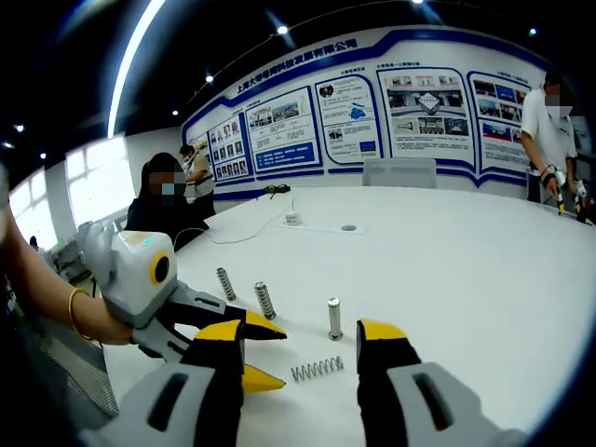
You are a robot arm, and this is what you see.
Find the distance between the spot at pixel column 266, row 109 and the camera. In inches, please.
~93.9 inches
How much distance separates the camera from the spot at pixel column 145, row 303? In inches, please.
~4.2 inches
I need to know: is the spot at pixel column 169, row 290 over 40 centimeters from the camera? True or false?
false
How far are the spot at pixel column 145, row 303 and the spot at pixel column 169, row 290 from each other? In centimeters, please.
~4.1 centimeters
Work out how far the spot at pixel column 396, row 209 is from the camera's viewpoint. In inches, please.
~23.0 inches
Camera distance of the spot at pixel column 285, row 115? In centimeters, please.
~228.6 centimeters
